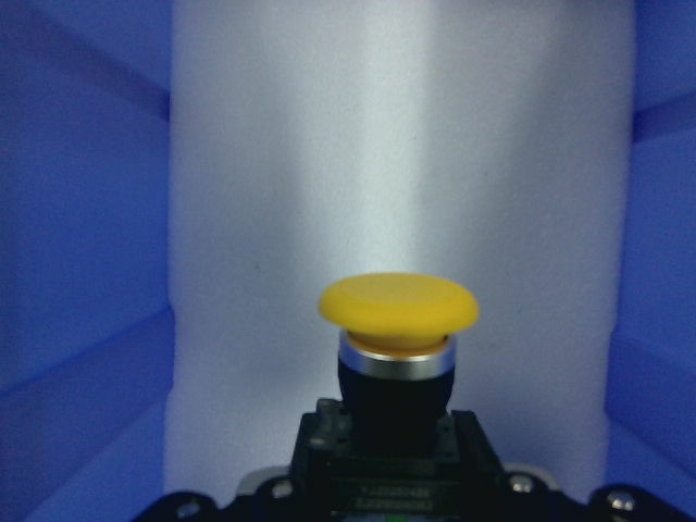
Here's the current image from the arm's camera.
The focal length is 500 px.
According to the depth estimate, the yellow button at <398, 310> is 0.132 metres from the camera.
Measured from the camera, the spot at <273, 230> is 0.195 metres away.
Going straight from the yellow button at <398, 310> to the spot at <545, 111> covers 0.109 metres.
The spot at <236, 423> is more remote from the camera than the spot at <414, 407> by 0.075 metres.
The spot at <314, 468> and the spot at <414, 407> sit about 0.028 metres from each other.
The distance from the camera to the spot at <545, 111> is 0.190 metres.
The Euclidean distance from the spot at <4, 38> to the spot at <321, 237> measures 0.117 metres.
